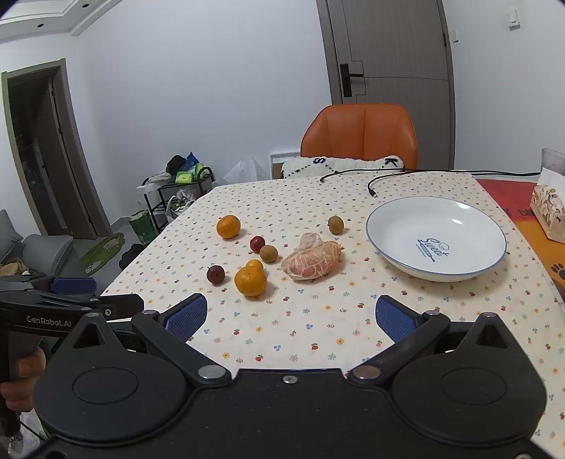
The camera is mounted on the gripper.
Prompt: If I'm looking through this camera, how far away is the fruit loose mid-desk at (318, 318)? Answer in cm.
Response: Maybe 27.7 cm.

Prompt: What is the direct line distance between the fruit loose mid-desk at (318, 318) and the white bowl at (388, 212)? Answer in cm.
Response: About 21.1 cm, straight-line.

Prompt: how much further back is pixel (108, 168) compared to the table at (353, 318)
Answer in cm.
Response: Close to 193.8 cm.

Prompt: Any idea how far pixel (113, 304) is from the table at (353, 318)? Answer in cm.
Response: Approximately 23.1 cm.

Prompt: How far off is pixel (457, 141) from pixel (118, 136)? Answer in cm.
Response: They're about 287.5 cm apart.

